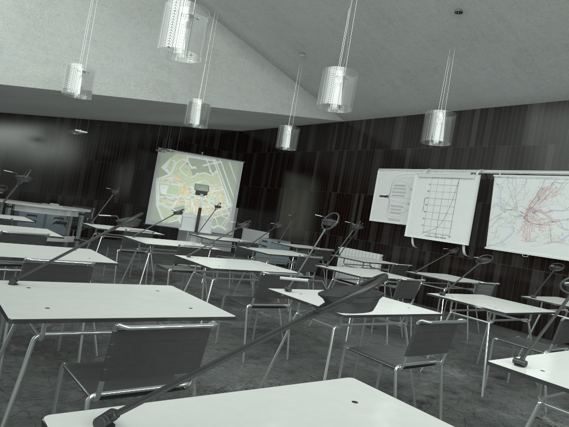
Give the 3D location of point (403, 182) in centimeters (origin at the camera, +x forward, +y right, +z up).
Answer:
(874, 210, 56)

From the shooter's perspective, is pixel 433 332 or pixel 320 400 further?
pixel 433 332

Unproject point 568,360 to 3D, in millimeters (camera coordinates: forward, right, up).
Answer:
(2282, 1314, -678)

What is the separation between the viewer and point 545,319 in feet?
21.7

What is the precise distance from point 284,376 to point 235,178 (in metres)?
8.59

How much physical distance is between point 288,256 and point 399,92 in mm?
3891

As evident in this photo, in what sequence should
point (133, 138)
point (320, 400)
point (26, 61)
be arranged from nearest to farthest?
1. point (320, 400)
2. point (26, 61)
3. point (133, 138)

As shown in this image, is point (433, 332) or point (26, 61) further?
point (26, 61)

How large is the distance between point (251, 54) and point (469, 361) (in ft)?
20.8

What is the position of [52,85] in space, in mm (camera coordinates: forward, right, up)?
(6867, -3233, 1785)

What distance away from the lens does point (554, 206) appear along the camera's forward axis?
21.5ft

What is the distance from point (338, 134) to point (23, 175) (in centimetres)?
765

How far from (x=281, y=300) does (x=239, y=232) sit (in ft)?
20.5

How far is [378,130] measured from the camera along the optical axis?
9457 millimetres

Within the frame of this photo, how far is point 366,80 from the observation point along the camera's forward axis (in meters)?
8.36

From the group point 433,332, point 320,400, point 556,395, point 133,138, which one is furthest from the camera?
point 133,138

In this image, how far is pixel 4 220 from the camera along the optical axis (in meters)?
5.19

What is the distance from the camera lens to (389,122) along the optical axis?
30.4 feet

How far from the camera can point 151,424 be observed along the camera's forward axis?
3.41ft

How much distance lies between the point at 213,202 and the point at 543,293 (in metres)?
7.33

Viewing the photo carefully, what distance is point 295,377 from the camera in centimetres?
354

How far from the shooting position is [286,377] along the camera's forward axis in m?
3.50
